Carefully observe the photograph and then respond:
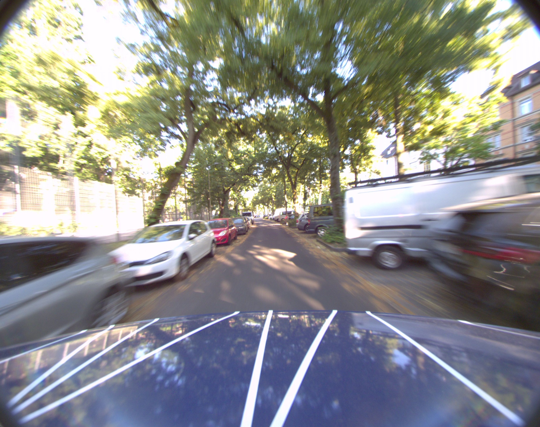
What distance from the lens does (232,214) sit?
130ft

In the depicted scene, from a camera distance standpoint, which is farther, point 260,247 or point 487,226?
point 260,247

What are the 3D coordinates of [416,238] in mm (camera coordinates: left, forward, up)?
(-3233, 4200, -506)

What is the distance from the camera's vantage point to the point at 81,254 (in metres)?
2.60

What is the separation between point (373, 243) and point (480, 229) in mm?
2339

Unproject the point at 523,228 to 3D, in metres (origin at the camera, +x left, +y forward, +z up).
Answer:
(-2.62, 1.96, -0.14)

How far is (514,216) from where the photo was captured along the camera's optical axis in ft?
6.88

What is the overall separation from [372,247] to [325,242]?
407 centimetres

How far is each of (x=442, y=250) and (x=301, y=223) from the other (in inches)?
437

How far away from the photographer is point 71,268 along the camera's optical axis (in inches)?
94.8

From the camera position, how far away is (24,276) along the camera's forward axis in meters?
1.89

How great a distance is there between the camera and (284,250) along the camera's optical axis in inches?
331

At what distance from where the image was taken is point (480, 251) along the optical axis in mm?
2093

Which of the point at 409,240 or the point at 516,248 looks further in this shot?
the point at 409,240

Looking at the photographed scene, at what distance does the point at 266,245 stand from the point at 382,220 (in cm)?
645

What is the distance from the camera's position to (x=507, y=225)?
2.06 metres

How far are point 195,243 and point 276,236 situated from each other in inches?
338

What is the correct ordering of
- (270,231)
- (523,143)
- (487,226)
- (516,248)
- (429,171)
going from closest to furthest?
(516,248), (487,226), (270,231), (523,143), (429,171)

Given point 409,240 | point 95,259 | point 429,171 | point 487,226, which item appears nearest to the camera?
point 487,226

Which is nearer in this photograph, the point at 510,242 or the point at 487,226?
the point at 510,242

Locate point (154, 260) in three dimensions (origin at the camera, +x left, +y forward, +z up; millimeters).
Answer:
(2605, 4242, -991)

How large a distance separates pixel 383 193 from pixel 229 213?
35.8m

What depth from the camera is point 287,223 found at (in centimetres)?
2306
